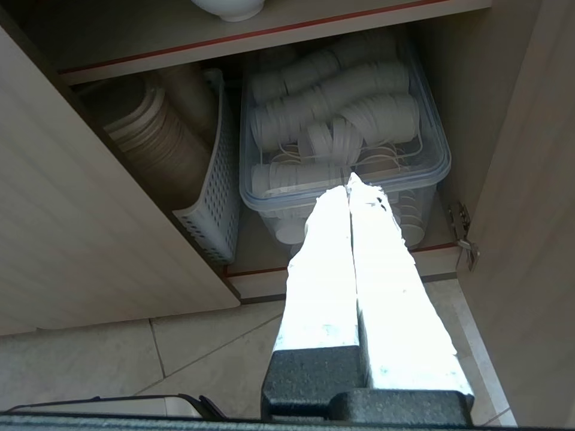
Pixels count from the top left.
Of the spot at pixel (296, 178) and the spot at pixel (390, 65), the camera is closer to the spot at pixel (296, 178).
Of the spot at pixel (122, 60) and the spot at pixel (359, 273), the camera is farther from the spot at pixel (122, 60).
The z-distance from the camera to the spot at pixel (454, 403) is 6.0 cm.
The scene depth at the spot at pixel (448, 134) is 57.6 cm.
In camera coordinates, the spot at pixel (30, 18) has a depth of 53.0 cm.
